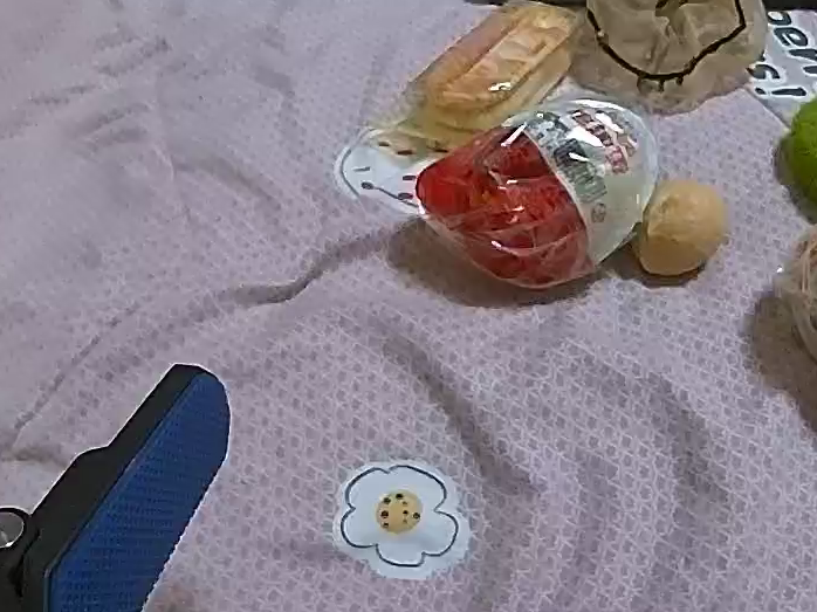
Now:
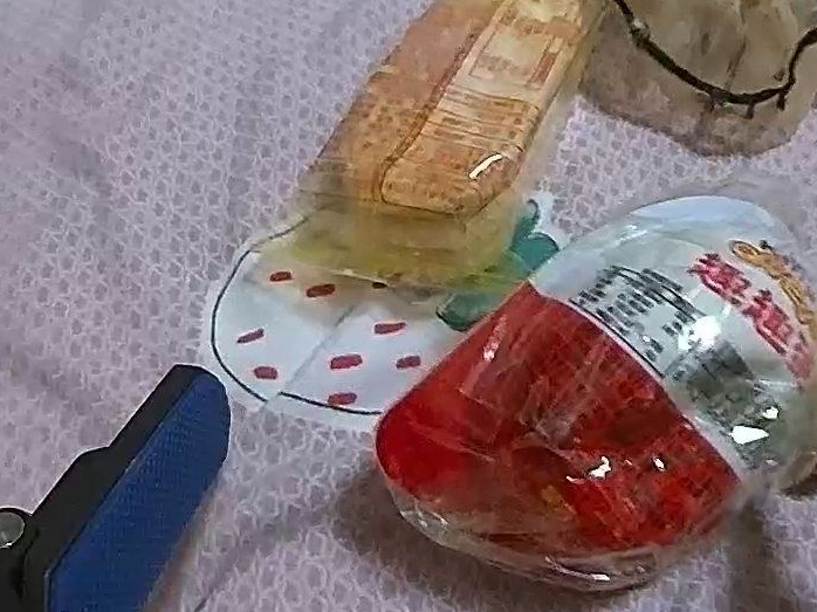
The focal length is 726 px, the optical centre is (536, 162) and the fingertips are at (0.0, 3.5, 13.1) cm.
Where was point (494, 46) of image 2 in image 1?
[515, 37]
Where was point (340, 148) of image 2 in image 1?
[424, 76]
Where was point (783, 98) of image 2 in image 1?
[681, 79]
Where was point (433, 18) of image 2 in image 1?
[486, 24]
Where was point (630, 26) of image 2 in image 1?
[597, 36]
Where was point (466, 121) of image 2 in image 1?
[491, 68]
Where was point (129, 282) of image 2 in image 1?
[298, 139]
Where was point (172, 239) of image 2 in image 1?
[326, 123]
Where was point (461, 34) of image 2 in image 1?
[498, 31]
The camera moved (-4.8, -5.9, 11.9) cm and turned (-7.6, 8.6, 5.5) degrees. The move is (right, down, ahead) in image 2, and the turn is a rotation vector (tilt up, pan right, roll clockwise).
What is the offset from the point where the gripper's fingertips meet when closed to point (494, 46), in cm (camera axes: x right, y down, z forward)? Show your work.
Same point in image 1: (515, 37)
Lens distortion: small
Corrected for the turn = (515, 37) rotated by (7.6, -8.6, -5.5) degrees = (385, -60)
Disparity in x = 385 - 494 = -109 px
Pixels from centre = 385 - 536 = -151 px
Depth = (focal length × move right - pixels from centre × move ahead) / disparity = (726 × (-4.8) - (-151) × 11.9) / (-109) = (-3484.8 - (-1796.9)) / (-109) = -1687.9 / (-109) = 15.5 cm
Right of the camera = (x - centre x) × depth / focal length = (494 - 536) × 15.5 / 726 = -0.9 cm
Down from the camera = (y - centre y) × depth / focal length = (46 - 162) × 15.5 / 726 = -2.5 cm
From the fingertips = (right, down, depth) - fingertips = (-0.9, -2.5, 15.5) - (0.0, 3.5, 13.1) = (-0.9, -6.0, 2.4) cm
Between the fingers? no
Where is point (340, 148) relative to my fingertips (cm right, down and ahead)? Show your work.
Same point in image 1: (424, 76)
Lens distortion: small
Corrected for the turn = (424, 76) rotated by (7.6, -8.6, -5.5) degrees = (291, -12)
Disparity in y = -12 - 148 = -160 px
Pixels from centre = -12 - 162 = -174 px
Depth = (focal length × move down - pixels from centre × move ahead) / disparity = (726 × (-5.9) - (-174) × 11.9) / (-160) = (-4283.4 - (-2070.6)) / (-160) = -2212.8 / (-160) = 13.8 cm
Right of the camera = (x - centre x) × depth / focal length = (340 - 536) × 13.8 / 726 = -3.7 cm
Down from the camera = (y - centre y) × depth / focal length = (148 - 162) × 13.8 / 726 = -0.3 cm
From the fingertips = (right, down, depth) - fingertips = (-3.7, -0.3, 13.8) - (0.0, 3.5, 13.1) = (-3.7, -3.8, 0.7) cm
Between the fingers? no
